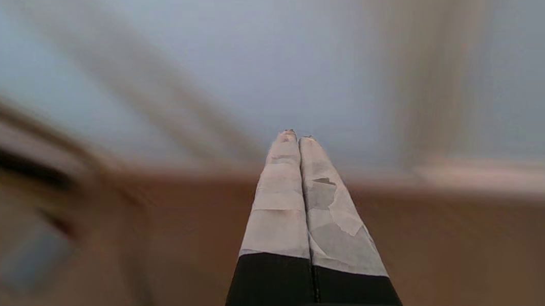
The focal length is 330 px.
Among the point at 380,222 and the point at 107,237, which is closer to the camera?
the point at 380,222

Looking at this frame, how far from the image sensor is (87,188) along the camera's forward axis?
104.4cm

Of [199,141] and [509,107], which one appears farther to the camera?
[199,141]

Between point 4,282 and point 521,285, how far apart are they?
4.375ft

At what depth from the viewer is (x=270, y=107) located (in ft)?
1.699

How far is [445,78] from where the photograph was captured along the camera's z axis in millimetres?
381

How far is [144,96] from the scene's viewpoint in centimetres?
55.9

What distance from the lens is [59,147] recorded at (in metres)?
0.899

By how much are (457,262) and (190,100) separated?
2.096ft

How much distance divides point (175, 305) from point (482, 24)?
84.5 cm

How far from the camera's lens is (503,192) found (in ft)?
2.210

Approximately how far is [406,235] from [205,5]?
0.644 metres

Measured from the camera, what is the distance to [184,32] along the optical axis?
392mm

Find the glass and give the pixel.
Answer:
[243,54]

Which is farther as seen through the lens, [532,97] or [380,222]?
[380,222]

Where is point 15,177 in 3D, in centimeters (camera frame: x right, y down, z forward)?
(-76.3, 7.3, 95.1)

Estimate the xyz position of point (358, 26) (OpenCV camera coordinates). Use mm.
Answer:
(88, -130, 344)

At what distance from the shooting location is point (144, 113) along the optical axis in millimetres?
623
